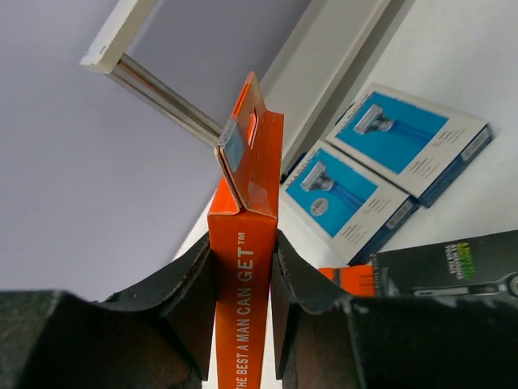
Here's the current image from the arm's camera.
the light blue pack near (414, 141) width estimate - 11.4 cm
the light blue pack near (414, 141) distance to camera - 40.0 cm
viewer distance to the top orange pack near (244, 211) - 11.1 cm
